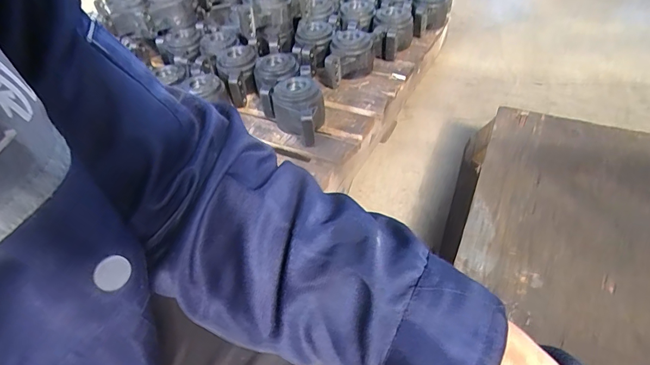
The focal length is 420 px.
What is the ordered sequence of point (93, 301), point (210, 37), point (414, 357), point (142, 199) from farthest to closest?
1. point (210, 37)
2. point (142, 199)
3. point (414, 357)
4. point (93, 301)

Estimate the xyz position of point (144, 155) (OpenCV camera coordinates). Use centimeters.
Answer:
(-9.5, -1.4, 22.0)

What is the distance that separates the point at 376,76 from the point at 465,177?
1.275 feet

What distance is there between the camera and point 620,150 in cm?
86.6

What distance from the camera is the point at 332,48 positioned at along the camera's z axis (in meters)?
1.132

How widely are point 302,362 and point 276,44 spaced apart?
107.1 centimetres

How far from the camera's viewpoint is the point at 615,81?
117.2cm

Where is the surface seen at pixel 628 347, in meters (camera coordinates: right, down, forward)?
(0.435, 0.237, 0.600)

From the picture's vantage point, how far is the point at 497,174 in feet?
2.779

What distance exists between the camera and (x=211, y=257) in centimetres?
24.6

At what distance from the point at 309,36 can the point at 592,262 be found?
34.89 inches

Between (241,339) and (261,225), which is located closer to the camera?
(261,225)

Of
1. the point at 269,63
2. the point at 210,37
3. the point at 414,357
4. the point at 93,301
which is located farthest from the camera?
the point at 210,37

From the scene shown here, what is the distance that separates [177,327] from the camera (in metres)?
0.300

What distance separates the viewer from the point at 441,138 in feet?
3.587

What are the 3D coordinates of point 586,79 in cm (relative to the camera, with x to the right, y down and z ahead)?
(76.1, -30.2, 121.9)

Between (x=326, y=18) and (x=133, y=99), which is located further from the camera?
(x=326, y=18)

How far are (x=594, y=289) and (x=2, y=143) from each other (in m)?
0.781

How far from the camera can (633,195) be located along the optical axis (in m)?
0.754

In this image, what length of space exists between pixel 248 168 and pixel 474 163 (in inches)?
33.12

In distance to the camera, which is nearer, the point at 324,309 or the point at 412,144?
the point at 324,309

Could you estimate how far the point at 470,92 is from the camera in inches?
50.44

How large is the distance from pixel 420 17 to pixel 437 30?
10.1cm
